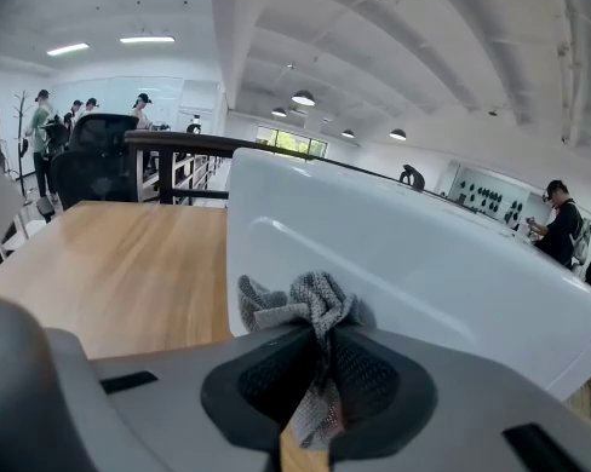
the surface at (414,275) camera depth: 7.4 cm
pixel of the grey cloth: (298,298)
